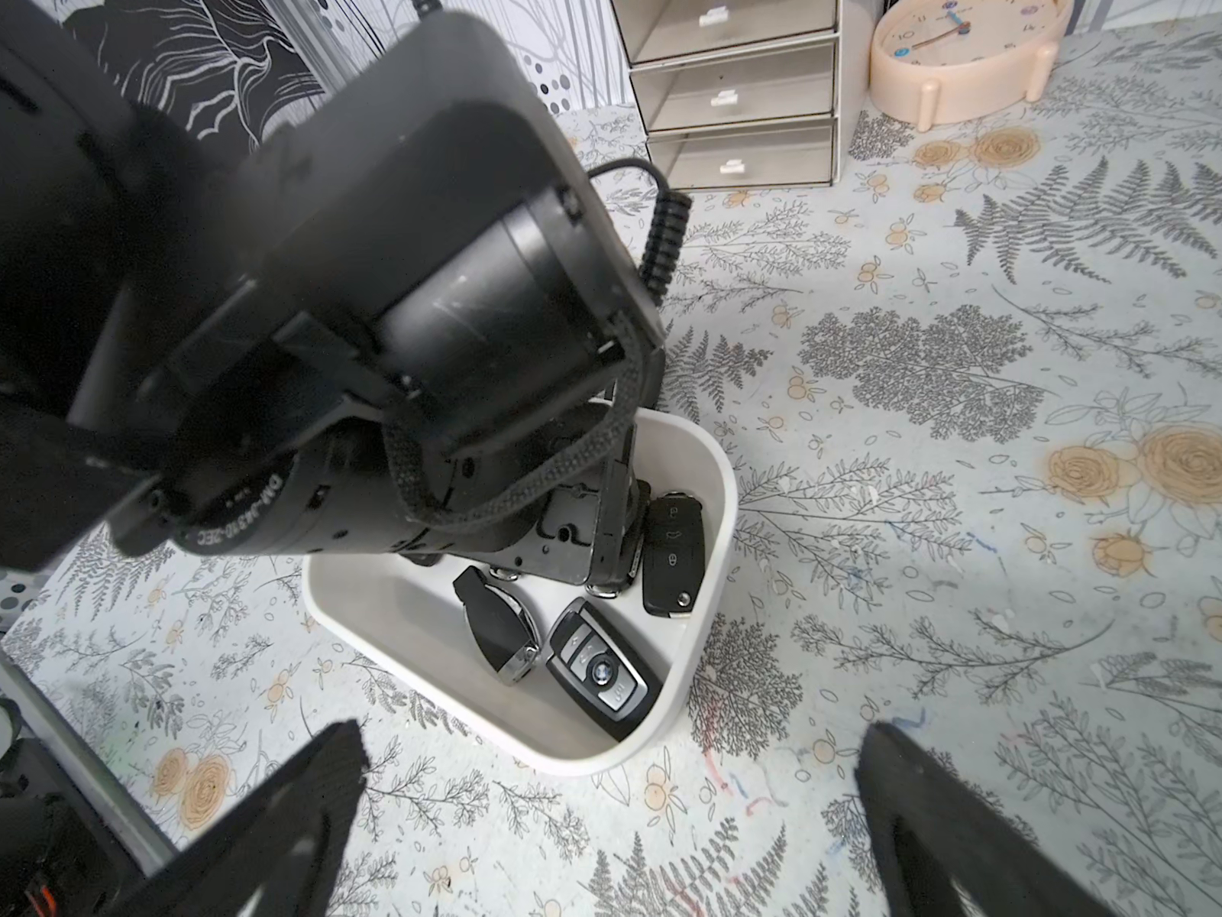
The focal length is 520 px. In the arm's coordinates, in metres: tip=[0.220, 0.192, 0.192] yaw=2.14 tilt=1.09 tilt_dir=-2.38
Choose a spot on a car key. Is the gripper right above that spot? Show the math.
Car key: pixel (609, 679)
Spot straight below the gripper: (745, 800)
Offset right in the picture ≈ -0.058 m
Offset up in the picture ≈ 0.048 m
Picture right, in the arm's axes = (cos(yaw), sin(yaw)) = (cos(2.14), sin(2.14)) = (-0.539, 0.842)
Picture up, in the arm's axes = (-sin(yaw), cos(yaw)) = (-0.842, -0.539)
Move = offset right × picture right + offset up × picture up = -0.058 × (-0.539, 0.842) + 0.048 × (-0.842, -0.539) = (-0.009, -0.075) m
Target = tip + move = (0.220, 0.192) + (-0.009, -0.075) = (0.211, 0.117) m
Distance to move = √((-0.009)² + (-0.075)²) = 0.076 m
Lined up (within 0.02 m)? 0.076 ≥ 0.02, so no
